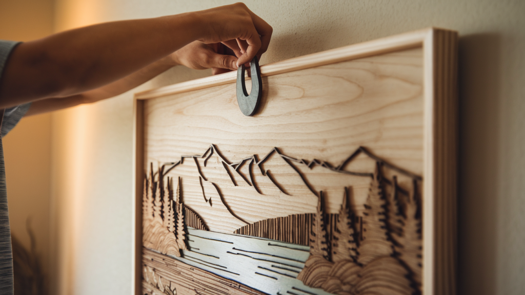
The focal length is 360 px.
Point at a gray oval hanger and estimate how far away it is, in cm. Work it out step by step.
Position in the image: (256, 91)
Edges: (247, 115), (254, 57)
Span in pixels = sqrt((254 - 247)^2 + (115 - 57)^2) = 58 px
Real span: about 9.0 cm
Depth = focal length * real span / span in pixels = 360 * 9.0 / 58 = 55.9 cm
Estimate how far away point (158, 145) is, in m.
0.749
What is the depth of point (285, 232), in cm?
52.0
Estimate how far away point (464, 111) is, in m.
0.420
